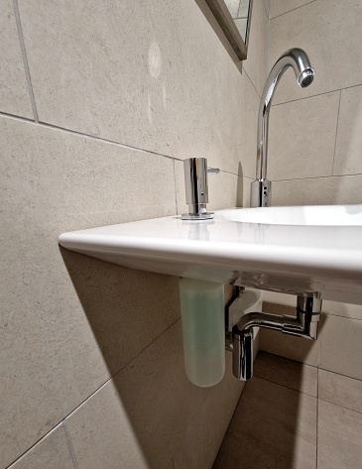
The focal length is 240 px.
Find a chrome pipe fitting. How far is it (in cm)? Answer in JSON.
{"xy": [275, 323], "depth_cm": 38.8}
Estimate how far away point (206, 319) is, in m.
0.333
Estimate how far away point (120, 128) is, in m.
0.286
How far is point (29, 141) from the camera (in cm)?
22.5
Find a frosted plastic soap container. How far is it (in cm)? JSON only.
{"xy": [203, 330], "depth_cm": 33.6}
